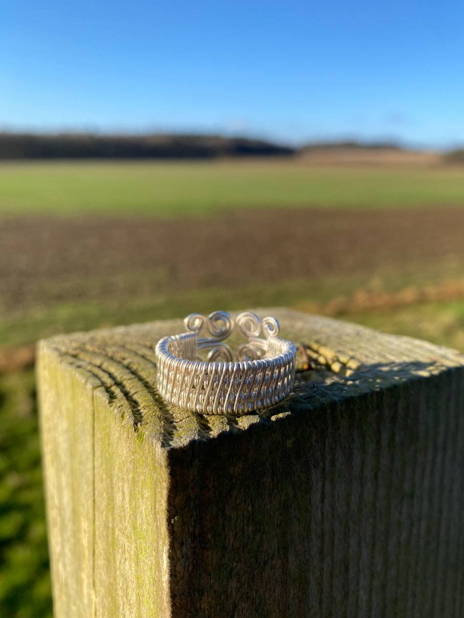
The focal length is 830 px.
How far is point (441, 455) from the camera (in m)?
0.141
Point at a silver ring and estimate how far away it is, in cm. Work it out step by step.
Location: (221, 368)
Edge pixels: (157, 368), (294, 362)
Apparent size = √((294 - 157)² + (368 - 362)²) = 137 px
Actual size ≈ 2.0 cm
Distance from the camera = focal length × actual size / apparent size = 830 × 2.0 / 137 = 12.1 cm
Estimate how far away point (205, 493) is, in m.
0.107
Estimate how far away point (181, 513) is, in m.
0.106
